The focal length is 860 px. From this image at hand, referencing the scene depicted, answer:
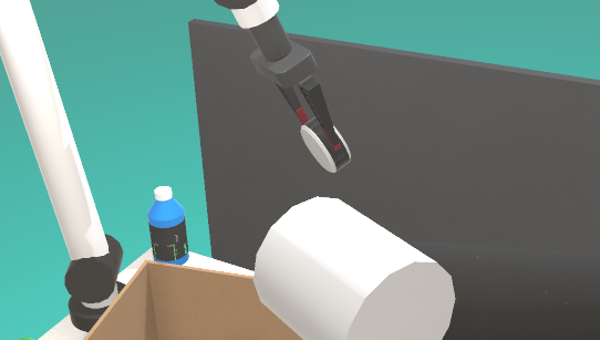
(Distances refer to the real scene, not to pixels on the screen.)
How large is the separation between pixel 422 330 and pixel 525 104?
29.73 inches

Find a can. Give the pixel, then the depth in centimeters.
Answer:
(324, 146), 123.1 centimeters

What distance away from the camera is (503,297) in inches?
26.81

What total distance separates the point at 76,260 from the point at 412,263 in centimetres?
85.4

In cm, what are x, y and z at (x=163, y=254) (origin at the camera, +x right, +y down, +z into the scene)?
(-24.1, 14.8, 150.9)

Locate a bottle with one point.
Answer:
(167, 228)

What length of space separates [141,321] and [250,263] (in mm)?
528

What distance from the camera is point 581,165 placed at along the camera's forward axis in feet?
4.264

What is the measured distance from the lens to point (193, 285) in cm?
123.3

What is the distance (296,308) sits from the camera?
2.030 feet

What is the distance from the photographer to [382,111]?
143.2 cm

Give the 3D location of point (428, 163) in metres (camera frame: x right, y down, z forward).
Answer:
(0.215, -0.011, 1.433)

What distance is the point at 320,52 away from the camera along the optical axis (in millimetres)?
1442

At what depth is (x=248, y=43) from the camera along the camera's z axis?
150.8 cm

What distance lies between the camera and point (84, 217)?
1.296 m
